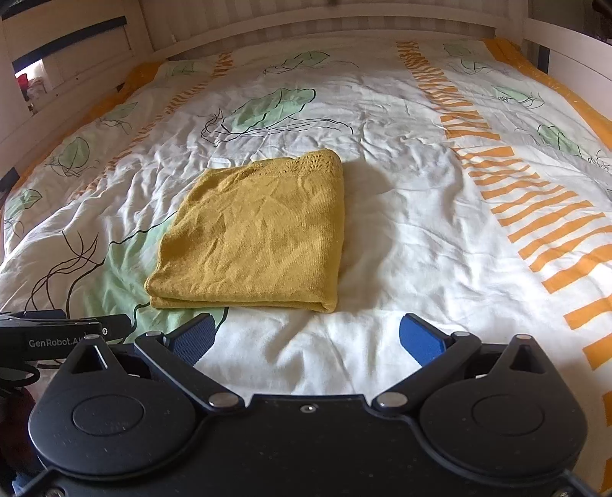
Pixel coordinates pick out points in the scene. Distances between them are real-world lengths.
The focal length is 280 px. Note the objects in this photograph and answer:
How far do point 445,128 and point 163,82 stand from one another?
1144 millimetres

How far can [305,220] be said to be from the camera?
0.269 m

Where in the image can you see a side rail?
(574, 57)

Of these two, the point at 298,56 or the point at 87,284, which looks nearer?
the point at 87,284

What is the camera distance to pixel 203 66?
3.626 feet

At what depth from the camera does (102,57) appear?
33.12 inches

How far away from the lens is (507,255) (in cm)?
19.8

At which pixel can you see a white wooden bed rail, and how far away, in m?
(344, 27), 1.020 m

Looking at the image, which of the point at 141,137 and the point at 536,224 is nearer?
the point at 536,224

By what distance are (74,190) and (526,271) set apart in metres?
0.884

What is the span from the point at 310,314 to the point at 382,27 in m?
1.360

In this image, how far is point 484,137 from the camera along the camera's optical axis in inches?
14.99

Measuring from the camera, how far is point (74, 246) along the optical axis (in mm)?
315

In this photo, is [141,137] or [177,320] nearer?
[177,320]

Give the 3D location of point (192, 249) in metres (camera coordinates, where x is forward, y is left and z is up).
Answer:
(0.280, 0.122, 0.001)

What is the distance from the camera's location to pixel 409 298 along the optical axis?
21.9 cm

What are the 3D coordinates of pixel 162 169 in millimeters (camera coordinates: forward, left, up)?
(503, 295, 163)

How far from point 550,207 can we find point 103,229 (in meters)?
0.587

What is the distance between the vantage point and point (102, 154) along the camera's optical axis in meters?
0.671
